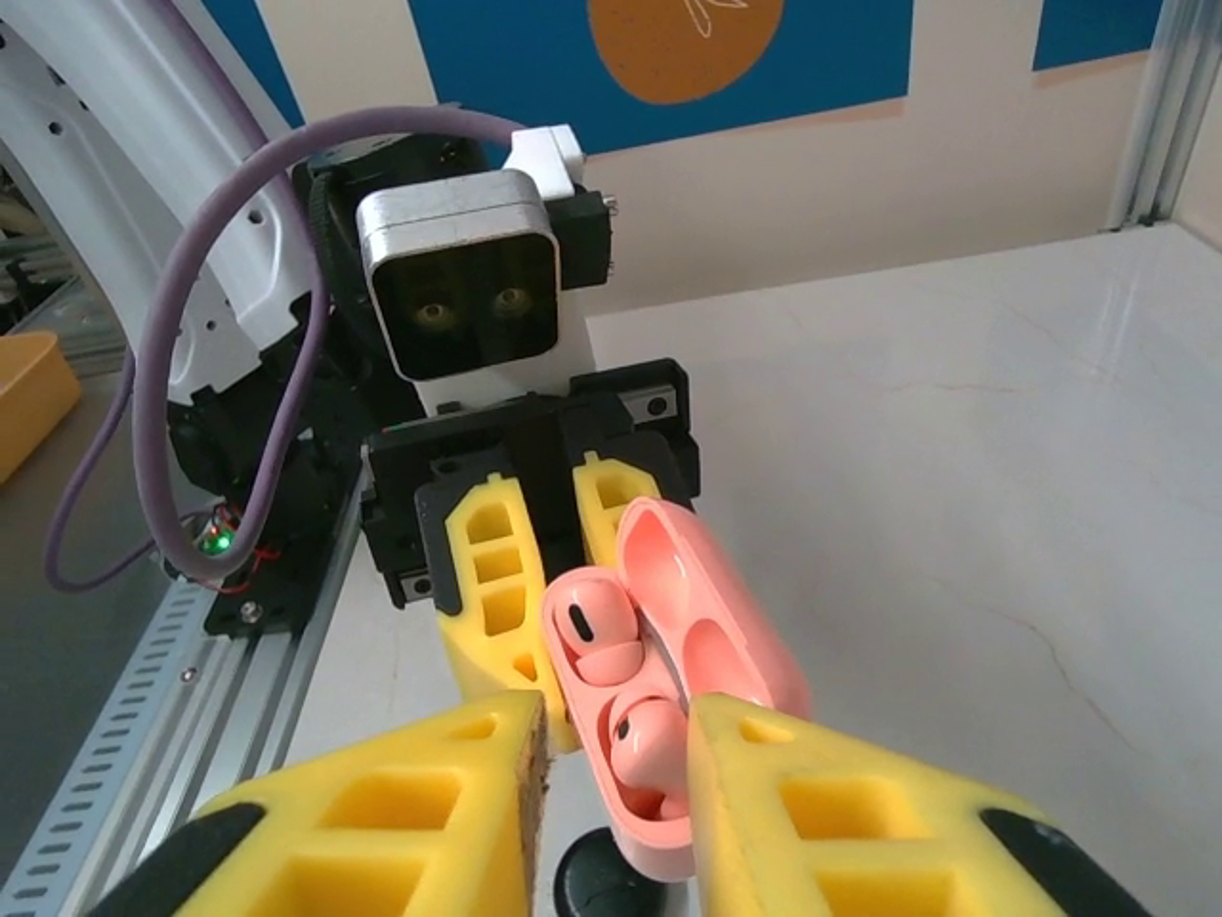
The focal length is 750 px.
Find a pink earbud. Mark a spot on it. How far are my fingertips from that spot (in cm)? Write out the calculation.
Where the fingertips would meet: pixel (618, 726), depth ≈ 9.4 cm
Pink earbud: pixel (596, 616), depth ≈ 14.1 cm
Ahead = object depth - fingertip depth = 14.1 - 9.4 = 4.7 cm
Right of the fingertips ≈ -0.3 cm
Down from the fingertips ≈ -0.4 cm
Distance = √(ahead² + right² + down²) = √(4.7² + (-0.3)² + (-0.4)²) = 4.7 cm
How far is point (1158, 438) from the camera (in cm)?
47.4
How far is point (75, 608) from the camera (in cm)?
52.9
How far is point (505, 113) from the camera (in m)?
0.679
